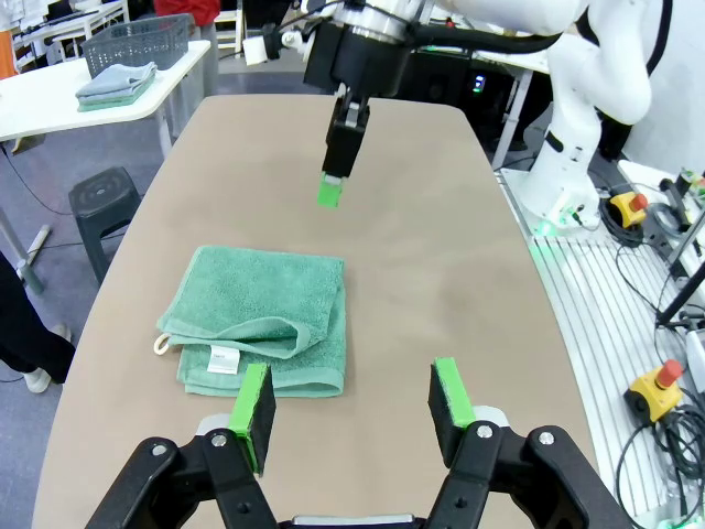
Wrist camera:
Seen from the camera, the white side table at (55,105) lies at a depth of eighty-four centimetres.
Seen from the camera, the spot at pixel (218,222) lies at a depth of fifty-five centimetres.
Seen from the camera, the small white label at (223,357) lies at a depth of forty centimetres.
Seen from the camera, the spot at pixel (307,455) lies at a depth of thirty-five centimetres.
